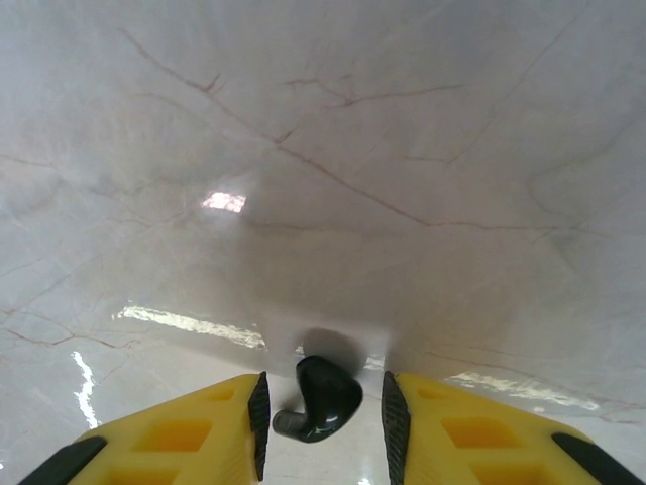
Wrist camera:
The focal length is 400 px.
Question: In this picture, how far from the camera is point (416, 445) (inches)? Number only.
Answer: 2.5

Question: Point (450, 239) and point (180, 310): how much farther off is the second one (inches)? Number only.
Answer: 0.9

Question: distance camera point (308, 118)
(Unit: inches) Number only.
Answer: 2.6

